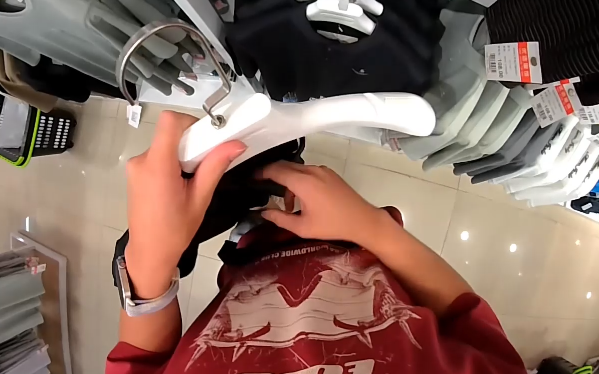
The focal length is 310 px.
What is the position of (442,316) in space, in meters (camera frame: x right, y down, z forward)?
(0.174, 0.147, 0.310)

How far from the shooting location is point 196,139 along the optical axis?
0.668 feet

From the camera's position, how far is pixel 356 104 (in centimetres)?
27.9

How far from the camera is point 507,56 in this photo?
27.8 centimetres

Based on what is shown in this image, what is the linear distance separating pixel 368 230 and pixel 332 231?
4.0cm

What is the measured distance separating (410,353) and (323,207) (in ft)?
0.578

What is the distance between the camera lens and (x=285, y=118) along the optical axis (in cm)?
24.3

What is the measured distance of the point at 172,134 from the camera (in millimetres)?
189

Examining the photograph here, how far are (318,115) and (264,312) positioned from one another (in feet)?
0.629

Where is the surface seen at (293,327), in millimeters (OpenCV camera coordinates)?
(-2, 126, 257)

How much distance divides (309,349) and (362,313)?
0.225 feet

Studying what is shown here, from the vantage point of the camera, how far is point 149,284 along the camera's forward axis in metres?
0.232

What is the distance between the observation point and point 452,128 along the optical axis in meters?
0.597

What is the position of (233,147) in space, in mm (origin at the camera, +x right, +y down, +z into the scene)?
(-45, -27, 206)

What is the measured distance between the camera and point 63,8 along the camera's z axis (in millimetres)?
315

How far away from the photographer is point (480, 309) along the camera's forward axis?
1.011 ft

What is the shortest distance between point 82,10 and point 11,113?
1.575m

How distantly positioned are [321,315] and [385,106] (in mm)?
211
